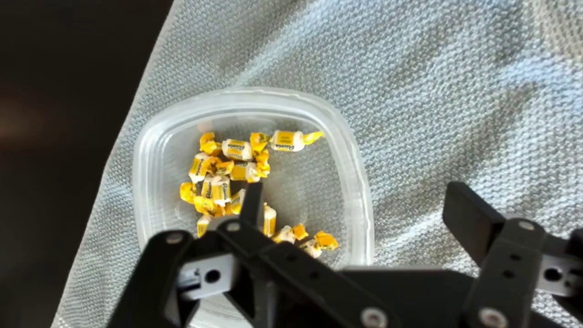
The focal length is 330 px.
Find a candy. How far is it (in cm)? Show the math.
Pixel: (288, 141)
Edges: (270, 140), (314, 141)
Span in pixels = sqrt((314 - 270)^2 + (141 - 140)^2) = 44 px
Physical span: about 3.2 cm
Depth = focal length * physical span / span in pixels = 330 * 3.2 / 44 = 24.0 cm
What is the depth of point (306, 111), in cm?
20.4
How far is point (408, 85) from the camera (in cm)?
22.3
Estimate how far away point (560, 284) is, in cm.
11.4
